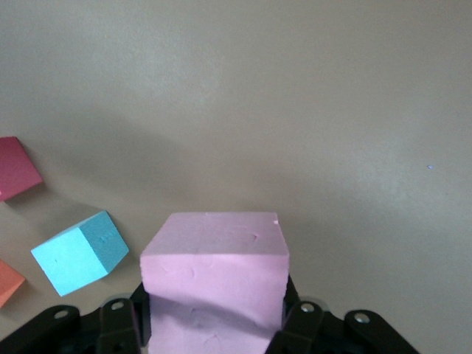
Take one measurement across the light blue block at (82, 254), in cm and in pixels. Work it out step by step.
Physical size ≈ 6.2 cm
Edges: (68, 229), (97, 280)
Apparent size = √((97 − 68)² + (280 − 229)²) = 59 px
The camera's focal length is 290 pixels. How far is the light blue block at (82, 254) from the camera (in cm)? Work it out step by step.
Distance = focal length × physical size / apparent size = 290 × 6.2 / 59 = 30.5 cm
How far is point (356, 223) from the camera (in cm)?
34.3
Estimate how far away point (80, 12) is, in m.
0.302
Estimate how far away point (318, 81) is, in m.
0.312
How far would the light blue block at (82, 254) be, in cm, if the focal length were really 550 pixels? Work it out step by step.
Distance = focal length × physical size / apparent size = 550 × 6.2 / 59 = 57.8 cm
